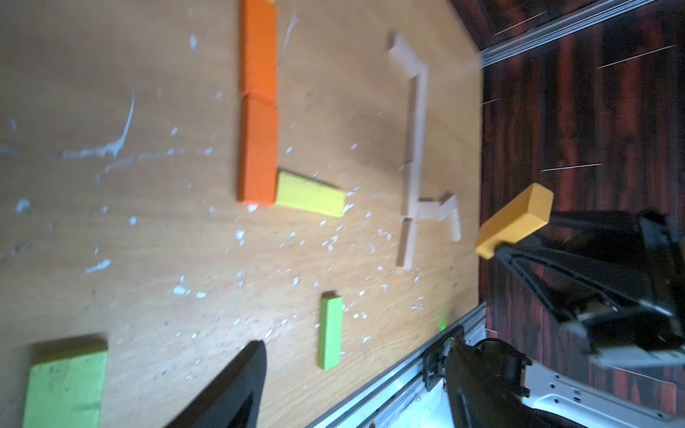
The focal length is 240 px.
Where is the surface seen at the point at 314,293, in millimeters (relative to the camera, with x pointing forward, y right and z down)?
(280, -42, 84)

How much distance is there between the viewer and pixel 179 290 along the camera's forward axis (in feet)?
0.60

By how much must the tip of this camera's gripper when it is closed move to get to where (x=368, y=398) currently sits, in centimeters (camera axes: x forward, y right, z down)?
(25.4, 2.5, 19.8)

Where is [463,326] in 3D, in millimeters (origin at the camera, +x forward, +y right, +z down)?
(612, 286, 263)

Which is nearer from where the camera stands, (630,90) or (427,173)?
(427,173)

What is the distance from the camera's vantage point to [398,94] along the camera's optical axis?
0.41 m

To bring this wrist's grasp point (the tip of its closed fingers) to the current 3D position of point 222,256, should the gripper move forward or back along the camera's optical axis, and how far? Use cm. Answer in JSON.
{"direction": "forward", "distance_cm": 11.1}

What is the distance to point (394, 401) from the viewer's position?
1.293 feet

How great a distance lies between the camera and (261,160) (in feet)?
0.72

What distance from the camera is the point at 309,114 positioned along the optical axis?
27.6 centimetres

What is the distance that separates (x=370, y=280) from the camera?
35.5 cm

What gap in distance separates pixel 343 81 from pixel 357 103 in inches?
1.31

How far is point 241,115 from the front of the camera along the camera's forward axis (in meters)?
0.22

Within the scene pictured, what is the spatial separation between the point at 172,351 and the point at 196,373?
2.7cm

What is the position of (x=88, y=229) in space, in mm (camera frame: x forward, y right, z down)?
(150, -164, 8)

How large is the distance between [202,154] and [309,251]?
0.14 metres

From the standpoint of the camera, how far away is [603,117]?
0.60 metres

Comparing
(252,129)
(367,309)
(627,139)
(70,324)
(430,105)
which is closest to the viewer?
(70,324)

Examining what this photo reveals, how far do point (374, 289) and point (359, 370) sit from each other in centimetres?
10.5

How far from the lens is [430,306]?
1.639ft

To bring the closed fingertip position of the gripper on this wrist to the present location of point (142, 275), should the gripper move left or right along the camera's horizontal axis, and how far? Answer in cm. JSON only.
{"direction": "left", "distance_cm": 14.7}

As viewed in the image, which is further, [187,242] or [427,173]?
[427,173]

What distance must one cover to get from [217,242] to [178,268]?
32 mm

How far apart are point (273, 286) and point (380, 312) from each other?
196 mm

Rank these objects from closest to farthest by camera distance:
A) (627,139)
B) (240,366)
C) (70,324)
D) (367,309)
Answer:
(240,366), (70,324), (367,309), (627,139)

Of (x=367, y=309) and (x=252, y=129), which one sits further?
(x=367, y=309)

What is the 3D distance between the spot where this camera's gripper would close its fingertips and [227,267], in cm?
15.8
